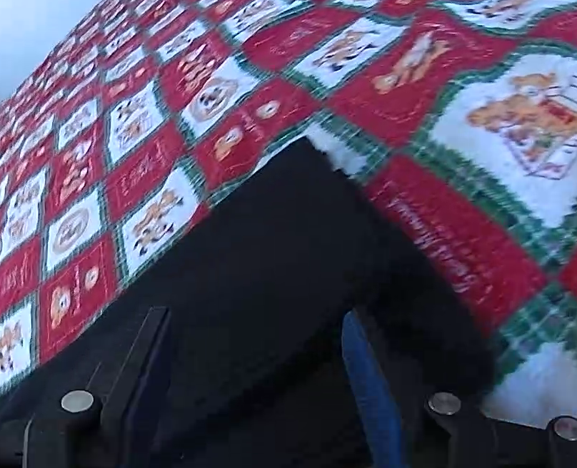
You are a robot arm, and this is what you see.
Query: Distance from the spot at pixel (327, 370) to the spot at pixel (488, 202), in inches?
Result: 3.0 in
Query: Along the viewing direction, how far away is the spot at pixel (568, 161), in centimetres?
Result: 12.1 cm
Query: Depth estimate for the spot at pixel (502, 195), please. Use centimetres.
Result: 13.3 cm
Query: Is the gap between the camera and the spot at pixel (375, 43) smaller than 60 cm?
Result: yes
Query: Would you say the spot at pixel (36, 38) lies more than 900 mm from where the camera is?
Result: yes
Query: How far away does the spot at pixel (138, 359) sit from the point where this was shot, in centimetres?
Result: 8.8 cm
